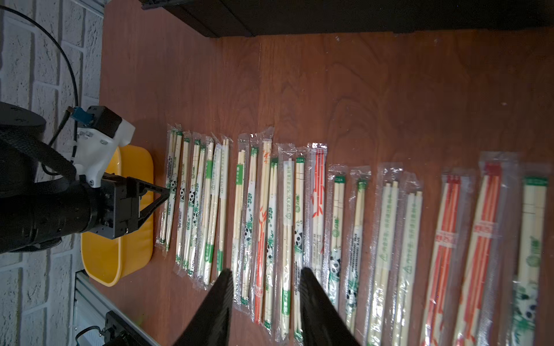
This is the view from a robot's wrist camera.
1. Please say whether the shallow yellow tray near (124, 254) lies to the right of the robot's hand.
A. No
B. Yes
A
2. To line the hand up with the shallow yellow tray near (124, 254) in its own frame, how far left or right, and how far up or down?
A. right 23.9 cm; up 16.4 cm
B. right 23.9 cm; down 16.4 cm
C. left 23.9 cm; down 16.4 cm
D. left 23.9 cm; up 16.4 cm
C
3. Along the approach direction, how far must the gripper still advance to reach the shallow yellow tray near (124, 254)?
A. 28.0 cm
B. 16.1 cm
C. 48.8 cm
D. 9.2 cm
B
